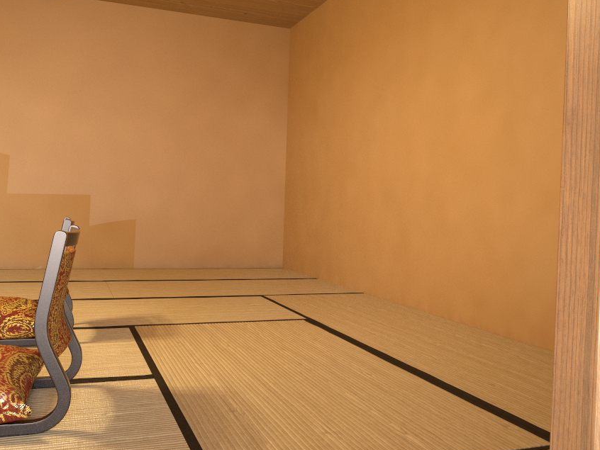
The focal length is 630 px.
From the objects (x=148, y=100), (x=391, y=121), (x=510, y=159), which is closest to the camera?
(x=510, y=159)

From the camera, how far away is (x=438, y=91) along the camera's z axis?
152 inches

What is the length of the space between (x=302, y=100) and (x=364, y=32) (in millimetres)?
1389

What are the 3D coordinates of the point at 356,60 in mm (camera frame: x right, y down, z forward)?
(451, -1314, 5002)

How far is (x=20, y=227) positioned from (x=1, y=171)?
52 cm

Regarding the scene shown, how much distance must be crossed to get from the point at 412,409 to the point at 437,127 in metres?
2.27

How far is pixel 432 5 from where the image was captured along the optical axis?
13.0 ft

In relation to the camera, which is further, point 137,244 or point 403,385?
point 137,244

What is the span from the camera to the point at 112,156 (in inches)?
236

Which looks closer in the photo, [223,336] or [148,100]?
[223,336]

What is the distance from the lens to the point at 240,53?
20.9 feet

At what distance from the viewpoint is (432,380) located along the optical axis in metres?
2.35

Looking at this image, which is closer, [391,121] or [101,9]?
[391,121]

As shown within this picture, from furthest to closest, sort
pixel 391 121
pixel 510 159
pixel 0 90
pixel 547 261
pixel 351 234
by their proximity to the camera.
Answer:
pixel 0 90, pixel 351 234, pixel 391 121, pixel 510 159, pixel 547 261

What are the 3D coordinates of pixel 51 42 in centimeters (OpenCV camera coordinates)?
(-225, -165, 577)

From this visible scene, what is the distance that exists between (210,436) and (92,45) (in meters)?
5.02

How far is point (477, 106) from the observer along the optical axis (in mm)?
3487

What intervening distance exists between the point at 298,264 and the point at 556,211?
3509mm

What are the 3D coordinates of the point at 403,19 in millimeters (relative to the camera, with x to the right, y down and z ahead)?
(711, -1417, 4303)

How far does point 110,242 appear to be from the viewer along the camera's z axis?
6.01 meters

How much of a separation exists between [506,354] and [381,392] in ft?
2.98

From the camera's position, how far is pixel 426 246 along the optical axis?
3.96 metres

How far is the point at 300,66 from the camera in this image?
6.23 meters
